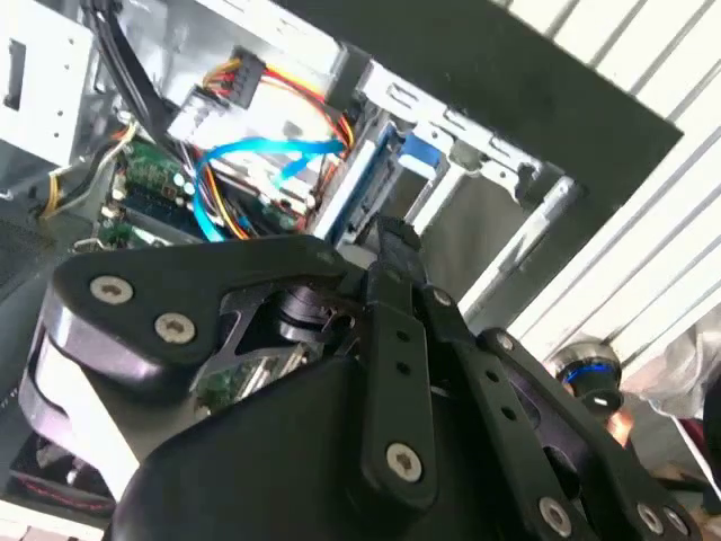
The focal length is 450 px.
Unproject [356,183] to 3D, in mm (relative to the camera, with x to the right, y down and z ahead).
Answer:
(-1, -40, 213)

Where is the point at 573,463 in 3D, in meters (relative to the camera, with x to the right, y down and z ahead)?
(0.047, 0.042, 0.096)

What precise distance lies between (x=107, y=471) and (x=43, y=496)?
0.36m

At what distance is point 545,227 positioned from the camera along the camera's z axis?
196mm

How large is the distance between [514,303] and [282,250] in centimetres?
14.3

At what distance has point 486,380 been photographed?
9.2 centimetres

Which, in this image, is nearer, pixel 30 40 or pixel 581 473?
pixel 581 473

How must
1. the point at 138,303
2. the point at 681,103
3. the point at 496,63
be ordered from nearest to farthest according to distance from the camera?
the point at 138,303 → the point at 496,63 → the point at 681,103

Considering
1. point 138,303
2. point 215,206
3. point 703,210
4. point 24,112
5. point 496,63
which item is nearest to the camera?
point 138,303

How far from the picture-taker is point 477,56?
0.517 ft

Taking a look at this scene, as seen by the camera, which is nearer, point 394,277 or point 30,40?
point 394,277

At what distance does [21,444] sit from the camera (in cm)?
34.6

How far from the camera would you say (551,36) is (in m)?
0.31

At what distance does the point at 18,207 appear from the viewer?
1.166ft

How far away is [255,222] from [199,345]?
244mm

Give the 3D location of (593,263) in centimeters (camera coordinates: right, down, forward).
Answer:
(21.3, -0.5, 40.3)

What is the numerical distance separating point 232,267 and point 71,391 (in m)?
0.04

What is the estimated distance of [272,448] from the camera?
2.50 inches

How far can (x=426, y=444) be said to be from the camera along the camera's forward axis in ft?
0.22

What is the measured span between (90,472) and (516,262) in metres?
0.37

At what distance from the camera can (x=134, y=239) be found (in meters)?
0.38

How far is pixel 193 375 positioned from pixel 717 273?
489mm

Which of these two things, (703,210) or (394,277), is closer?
(394,277)
